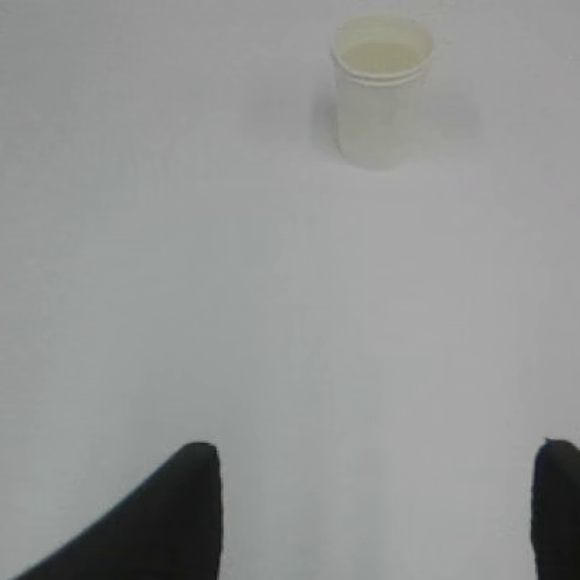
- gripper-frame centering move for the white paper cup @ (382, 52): Right: 0.3 inches, up: 2.7 inches.
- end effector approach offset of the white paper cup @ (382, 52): 15.7 inches.
